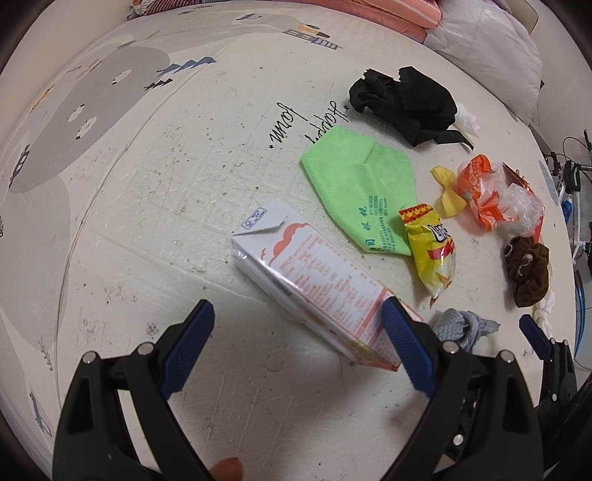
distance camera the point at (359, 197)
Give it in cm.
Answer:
about 18.3 centimetres
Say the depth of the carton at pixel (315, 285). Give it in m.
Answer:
about 0.115 metres
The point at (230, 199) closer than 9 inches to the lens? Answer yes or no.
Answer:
yes
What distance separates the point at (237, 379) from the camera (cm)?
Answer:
about 13.2 centimetres
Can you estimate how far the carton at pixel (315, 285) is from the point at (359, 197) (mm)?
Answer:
about 100 millimetres
